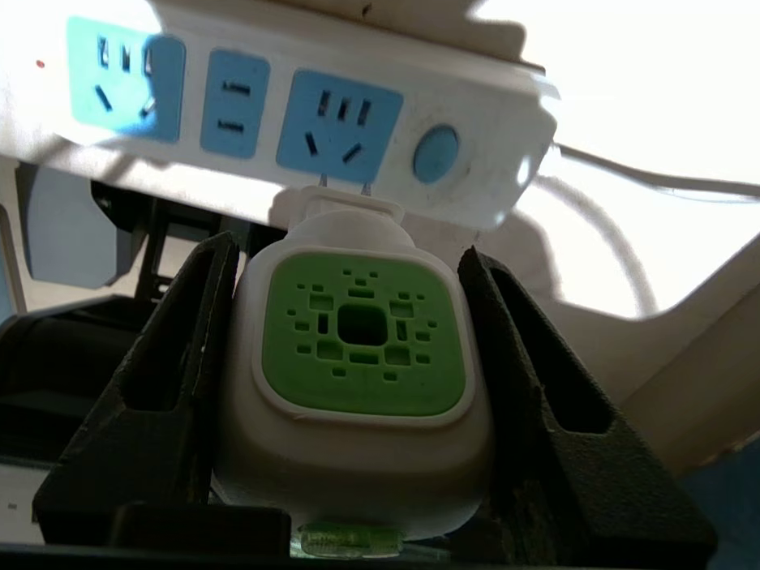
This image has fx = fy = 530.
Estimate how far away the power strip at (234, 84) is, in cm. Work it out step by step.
True size ≈ 16.8 cm
Edge pixels: (22, 39), (546, 151)
Apparent size = √((546 - 22)² + (151 - 39)²) = 536 px
Depth = focal length · true size / apparent size = 530 · 16.8 / 536 = 16.6 cm
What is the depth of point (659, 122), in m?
0.193
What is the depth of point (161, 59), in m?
0.158
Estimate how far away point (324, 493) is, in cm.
7.4
